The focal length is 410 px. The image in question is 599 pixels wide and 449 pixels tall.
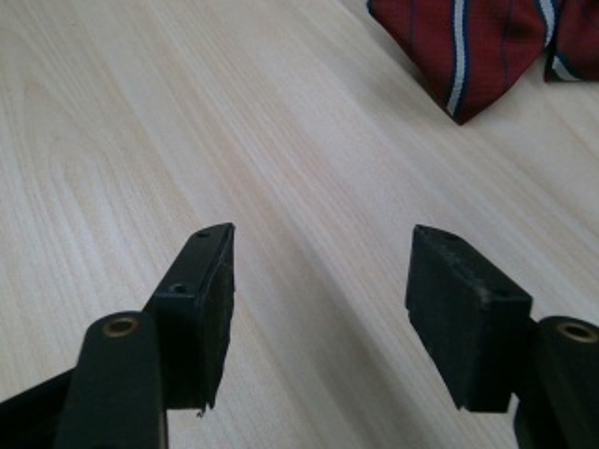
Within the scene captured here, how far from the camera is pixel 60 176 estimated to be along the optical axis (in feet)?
0.56

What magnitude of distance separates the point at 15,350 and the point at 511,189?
0.650 feet

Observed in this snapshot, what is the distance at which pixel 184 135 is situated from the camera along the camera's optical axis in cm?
17.3

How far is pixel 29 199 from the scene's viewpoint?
16.7 centimetres

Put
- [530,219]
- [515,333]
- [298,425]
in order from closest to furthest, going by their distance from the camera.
[515,333]
[298,425]
[530,219]

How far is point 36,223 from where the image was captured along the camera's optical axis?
0.16m

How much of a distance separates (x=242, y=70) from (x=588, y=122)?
146mm

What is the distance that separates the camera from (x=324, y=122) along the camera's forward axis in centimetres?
17.3

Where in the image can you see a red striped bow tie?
(483, 45)

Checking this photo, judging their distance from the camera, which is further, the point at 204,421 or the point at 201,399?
the point at 204,421

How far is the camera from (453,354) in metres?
0.08

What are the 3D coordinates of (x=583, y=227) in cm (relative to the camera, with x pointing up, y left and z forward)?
(-0.1, -10.5, 15.5)

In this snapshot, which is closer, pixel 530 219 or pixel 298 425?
pixel 298 425

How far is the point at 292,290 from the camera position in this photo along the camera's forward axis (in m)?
0.15

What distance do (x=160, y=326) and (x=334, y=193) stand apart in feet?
0.34

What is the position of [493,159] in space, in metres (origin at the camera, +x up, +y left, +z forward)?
(0.026, -0.077, 0.165)

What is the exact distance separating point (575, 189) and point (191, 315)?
15.6 centimetres

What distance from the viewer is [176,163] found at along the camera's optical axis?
6.65 inches
